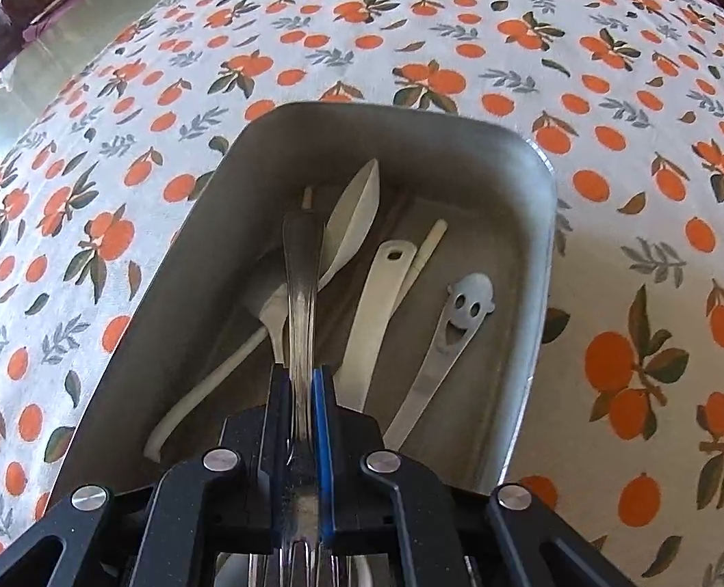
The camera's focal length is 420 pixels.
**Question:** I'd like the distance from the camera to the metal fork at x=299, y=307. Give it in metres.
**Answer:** 0.140 m.

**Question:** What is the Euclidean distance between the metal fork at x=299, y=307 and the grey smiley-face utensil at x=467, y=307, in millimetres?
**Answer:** That's roughly 70 mm.

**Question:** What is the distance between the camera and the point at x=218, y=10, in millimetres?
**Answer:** Roughly 342 mm from the viewpoint.

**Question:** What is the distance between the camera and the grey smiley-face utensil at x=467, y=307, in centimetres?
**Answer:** Roughly 16.8 cm from the viewpoint.

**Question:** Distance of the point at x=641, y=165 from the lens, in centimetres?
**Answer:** Depth: 19.2 cm.

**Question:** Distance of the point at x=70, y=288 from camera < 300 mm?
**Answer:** yes

